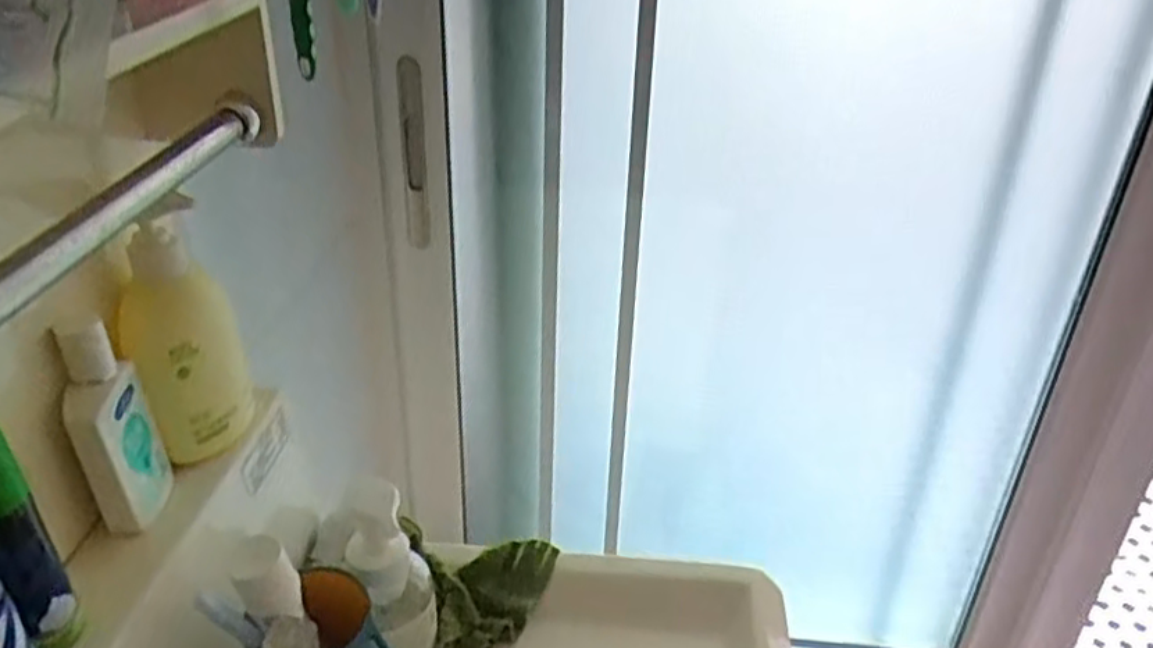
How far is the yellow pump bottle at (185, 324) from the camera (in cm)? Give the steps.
Edges: (132, 234), (232, 446)
Real span ≈ 14.6 cm
Span in pixels = sqrt((232 - 132)^2 + (446 - 234)^2) = 234 px
Focal length ≈ 870 px
Depth = focal length * real span / span in pixels = 870 * 14.6 / 234 = 54.3 cm
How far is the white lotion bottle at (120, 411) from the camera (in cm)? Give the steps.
Edges: (69, 319), (148, 528)
Real span ≈ 12.8 cm
Span in pixels = sqrt((148 - 69)^2 + (528 - 319)^2) = 223 px
Depth = focal length * real span / span in pixels = 870 * 12.8 / 223 = 49.9 cm
